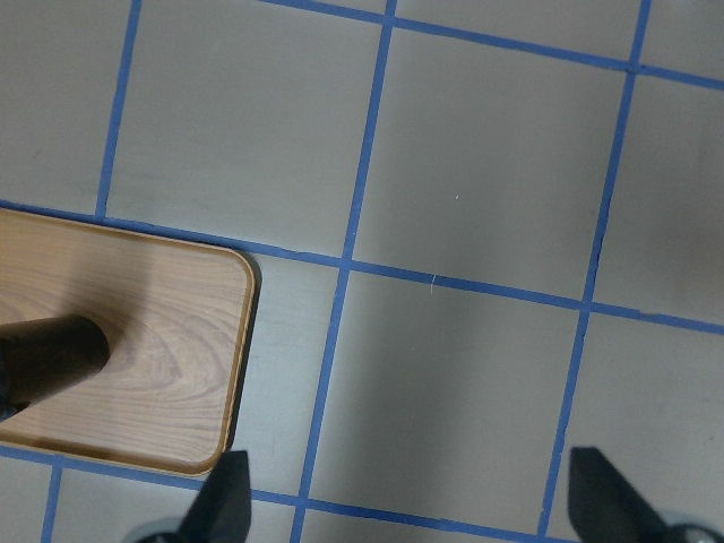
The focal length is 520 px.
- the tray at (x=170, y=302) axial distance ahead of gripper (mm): 348
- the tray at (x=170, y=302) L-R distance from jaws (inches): 7.9 left
